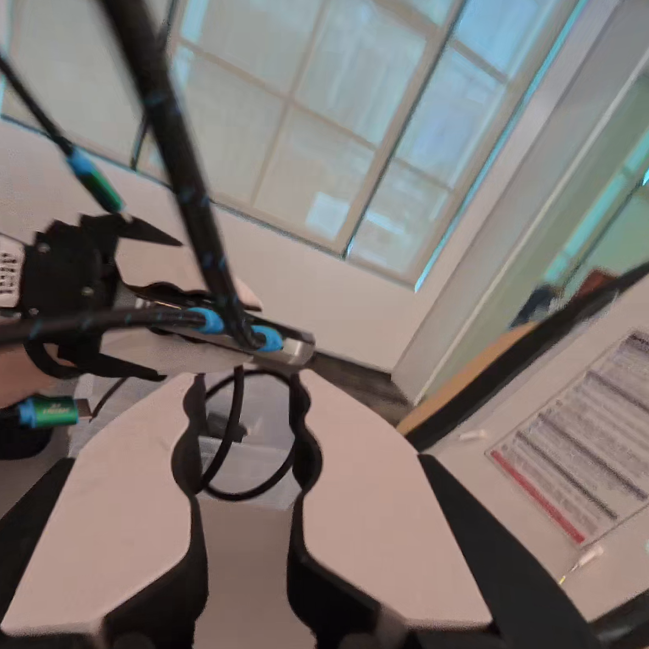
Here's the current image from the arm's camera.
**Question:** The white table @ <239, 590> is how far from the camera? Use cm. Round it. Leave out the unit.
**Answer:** 40

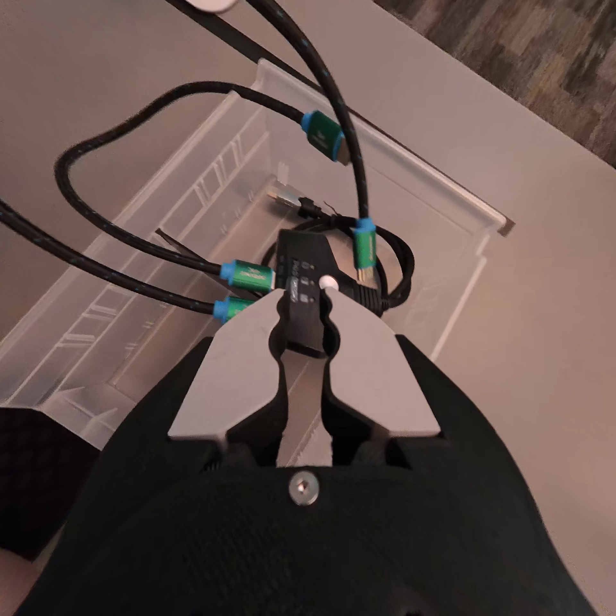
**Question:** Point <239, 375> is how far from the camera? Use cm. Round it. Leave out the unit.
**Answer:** 8

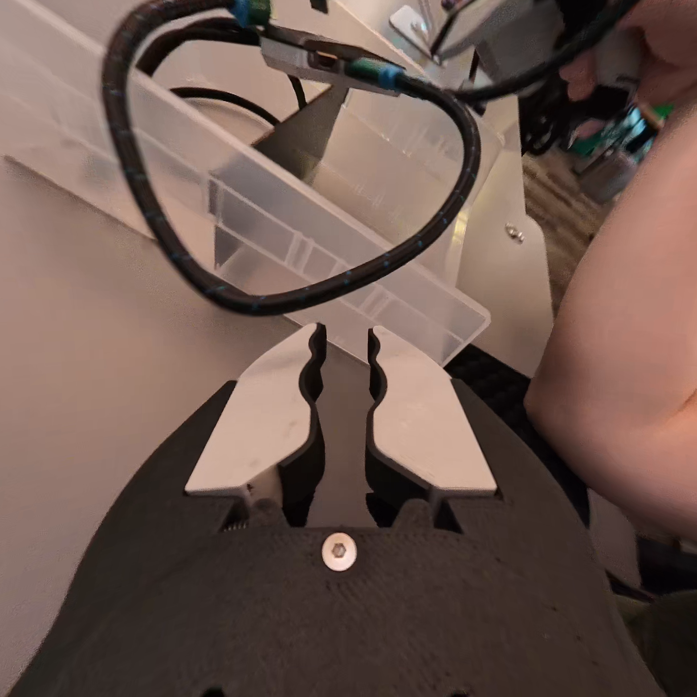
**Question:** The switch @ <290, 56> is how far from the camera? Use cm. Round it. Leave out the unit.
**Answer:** 17

